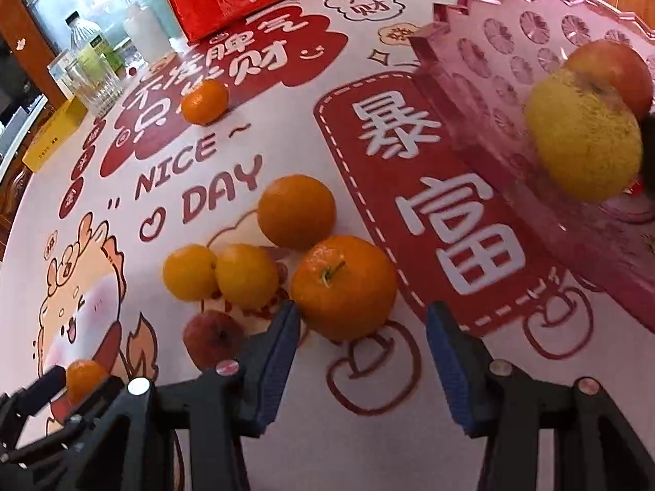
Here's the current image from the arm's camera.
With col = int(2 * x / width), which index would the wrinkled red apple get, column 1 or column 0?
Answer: column 0
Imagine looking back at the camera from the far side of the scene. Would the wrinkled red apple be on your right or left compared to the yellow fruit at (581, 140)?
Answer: right
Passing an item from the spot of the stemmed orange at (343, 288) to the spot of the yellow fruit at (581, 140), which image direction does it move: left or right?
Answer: right
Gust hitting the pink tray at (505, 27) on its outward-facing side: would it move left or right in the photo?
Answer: left
